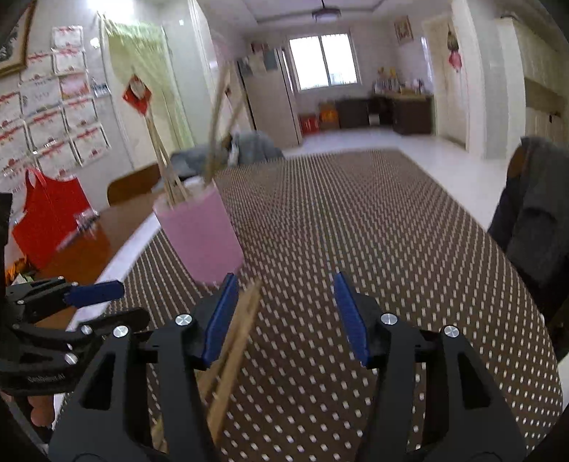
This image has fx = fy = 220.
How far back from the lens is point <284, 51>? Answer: 3483 mm
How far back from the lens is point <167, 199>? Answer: 246 mm
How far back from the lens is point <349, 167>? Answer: 475 mm
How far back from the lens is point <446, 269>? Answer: 193 mm
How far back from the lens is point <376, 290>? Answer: 201 mm
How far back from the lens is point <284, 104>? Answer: 3132 mm
